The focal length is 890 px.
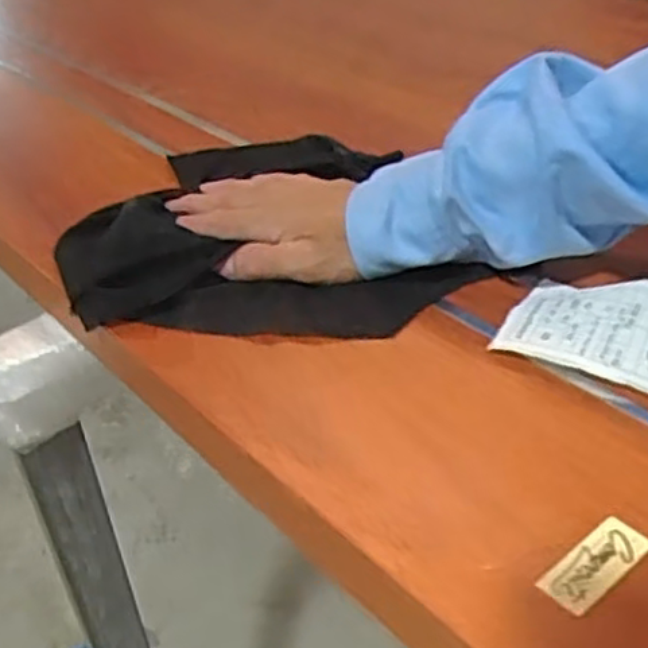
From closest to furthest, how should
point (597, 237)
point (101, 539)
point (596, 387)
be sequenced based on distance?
point (596, 387) < point (597, 237) < point (101, 539)

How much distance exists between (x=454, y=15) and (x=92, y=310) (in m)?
0.524

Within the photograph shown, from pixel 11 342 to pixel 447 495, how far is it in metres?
0.319

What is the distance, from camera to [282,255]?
52.0 centimetres

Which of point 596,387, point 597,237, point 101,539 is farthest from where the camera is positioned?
point 101,539

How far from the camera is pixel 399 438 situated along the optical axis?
425 millimetres

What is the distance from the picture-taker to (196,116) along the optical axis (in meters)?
0.738

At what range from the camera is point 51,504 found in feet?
2.146

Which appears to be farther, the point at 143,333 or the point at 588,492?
the point at 143,333

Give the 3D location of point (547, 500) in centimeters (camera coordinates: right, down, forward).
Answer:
(9.6, 7.6, 39.5)

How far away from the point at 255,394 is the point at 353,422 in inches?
2.20

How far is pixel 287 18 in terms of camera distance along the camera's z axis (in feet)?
2.956

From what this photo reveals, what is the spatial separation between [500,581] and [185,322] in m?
0.235

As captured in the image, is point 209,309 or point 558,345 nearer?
point 558,345

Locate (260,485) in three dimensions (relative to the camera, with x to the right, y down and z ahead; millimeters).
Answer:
(-31, 78, 428)

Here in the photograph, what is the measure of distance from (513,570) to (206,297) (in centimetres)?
24.2

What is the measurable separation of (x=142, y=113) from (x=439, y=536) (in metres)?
0.504

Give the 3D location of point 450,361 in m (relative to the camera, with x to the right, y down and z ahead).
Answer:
(0.065, 0.019, 0.465)

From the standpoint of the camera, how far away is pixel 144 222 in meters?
0.549

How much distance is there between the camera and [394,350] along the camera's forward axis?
1.567 ft

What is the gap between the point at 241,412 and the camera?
1.473 ft

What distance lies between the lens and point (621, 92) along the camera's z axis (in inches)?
17.10

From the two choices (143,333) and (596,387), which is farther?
(143,333)
